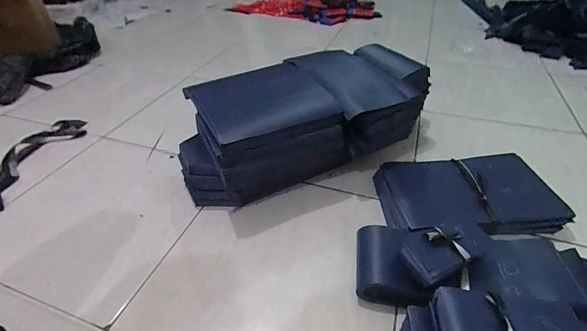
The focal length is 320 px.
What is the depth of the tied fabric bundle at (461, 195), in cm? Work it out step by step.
Opposite edges: (382, 211), (569, 206)
Real size ≈ 36.2 cm
Apparent size = √((569 - 382)² + (211 - 206)²) = 187 px
Depth = focal length · real size / apparent size = 320 · 36.2 / 187 = 61.9 cm
